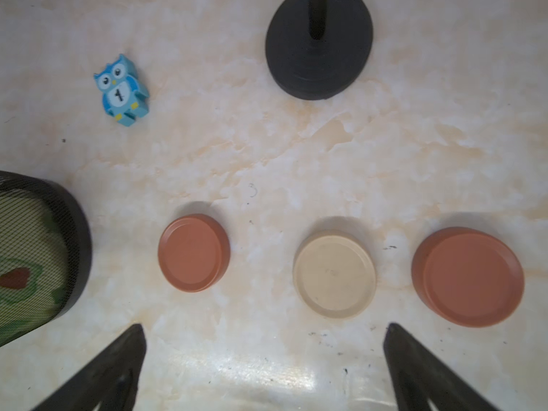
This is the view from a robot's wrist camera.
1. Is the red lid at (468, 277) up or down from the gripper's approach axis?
down
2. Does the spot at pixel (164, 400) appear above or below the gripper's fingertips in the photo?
below
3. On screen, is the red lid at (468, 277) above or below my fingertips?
above
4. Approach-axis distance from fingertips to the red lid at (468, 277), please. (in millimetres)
107
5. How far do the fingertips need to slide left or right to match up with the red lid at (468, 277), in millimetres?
right 183
